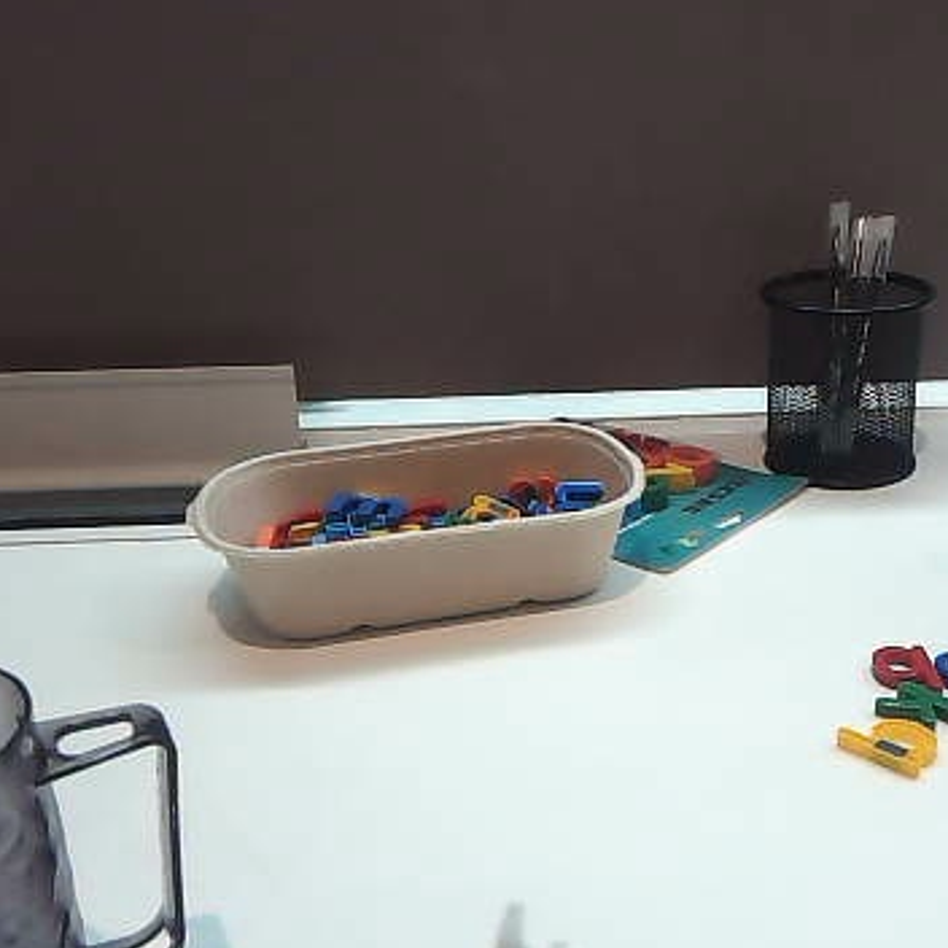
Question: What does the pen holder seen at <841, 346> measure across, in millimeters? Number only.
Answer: 76

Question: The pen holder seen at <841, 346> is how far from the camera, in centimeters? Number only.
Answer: 62

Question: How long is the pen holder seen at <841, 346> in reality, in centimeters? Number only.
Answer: 11

